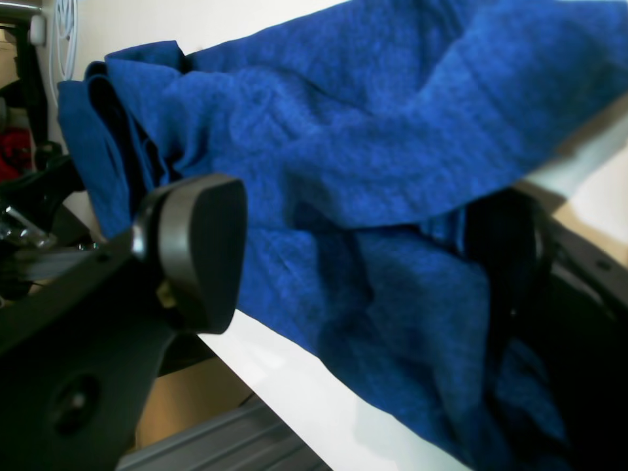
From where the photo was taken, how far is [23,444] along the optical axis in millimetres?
56

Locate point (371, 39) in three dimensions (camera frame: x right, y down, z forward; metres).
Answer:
(0.018, -0.062, 0.112)

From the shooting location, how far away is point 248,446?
11.44 inches

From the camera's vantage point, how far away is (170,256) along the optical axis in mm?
75

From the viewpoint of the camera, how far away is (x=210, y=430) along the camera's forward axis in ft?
1.002

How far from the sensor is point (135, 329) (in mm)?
73

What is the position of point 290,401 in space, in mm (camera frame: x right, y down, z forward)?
(-12, 85, 185)

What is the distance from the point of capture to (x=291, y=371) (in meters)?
0.180

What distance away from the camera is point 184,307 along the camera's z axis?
0.082 metres

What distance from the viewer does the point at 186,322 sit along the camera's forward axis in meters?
0.085

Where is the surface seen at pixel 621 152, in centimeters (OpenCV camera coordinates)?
(6.4, -1.7, 6.8)

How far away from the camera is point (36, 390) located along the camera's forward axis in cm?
5.7

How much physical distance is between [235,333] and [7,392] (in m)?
0.172
